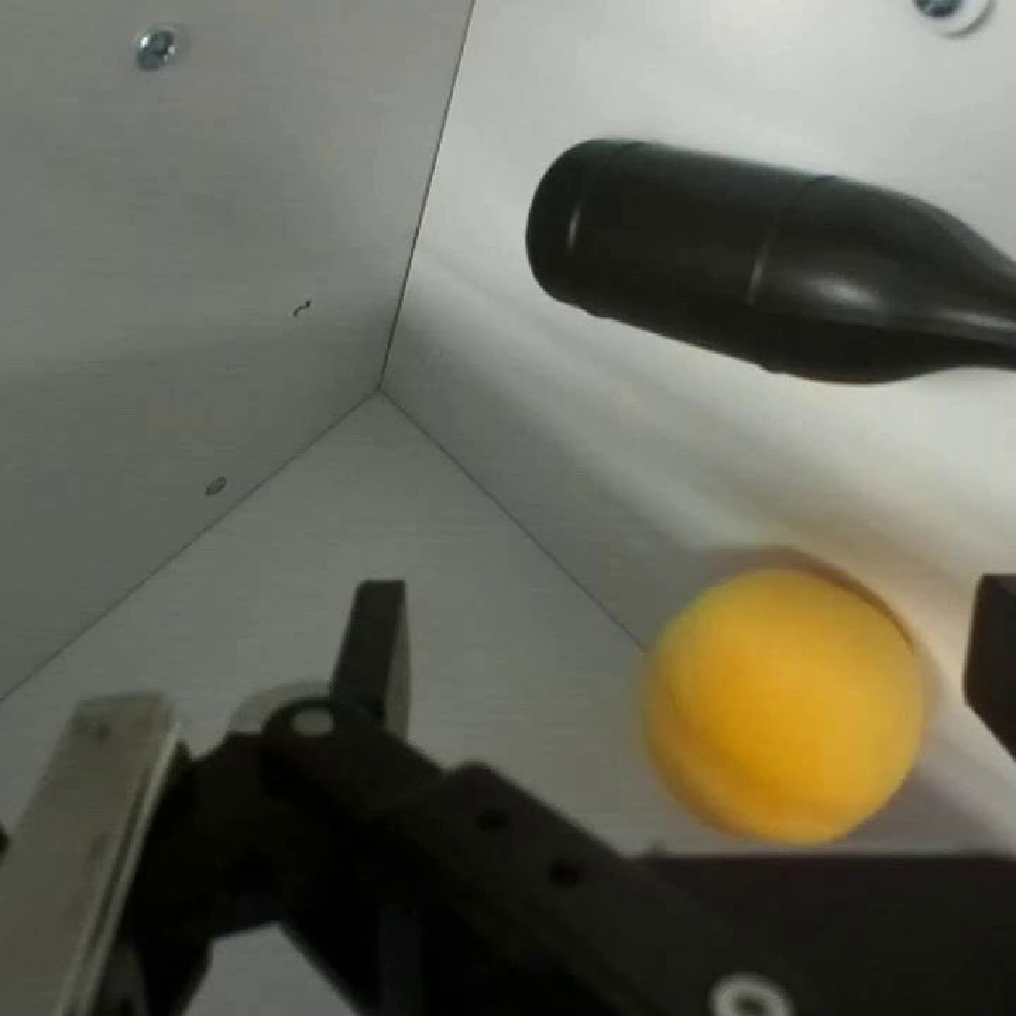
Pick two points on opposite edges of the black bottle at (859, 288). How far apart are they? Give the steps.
Physical size ≈ 3.4 cm
Opposite edges: (839, 383), (882, 187)
Size in pixels = √((882 - 839)² + (383 - 187)²) = 201 px
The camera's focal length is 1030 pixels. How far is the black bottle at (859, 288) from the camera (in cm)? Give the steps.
Distance = focal length × physical size / size in pixels = 1030 × 3.4 / 201 = 17.4 cm
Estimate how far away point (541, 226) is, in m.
0.21
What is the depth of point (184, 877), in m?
0.10
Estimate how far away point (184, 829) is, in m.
0.11
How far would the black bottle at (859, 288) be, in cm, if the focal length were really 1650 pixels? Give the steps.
Distance = focal length × physical size / size in pixels = 1650 × 3.4 / 201 = 27.9 cm
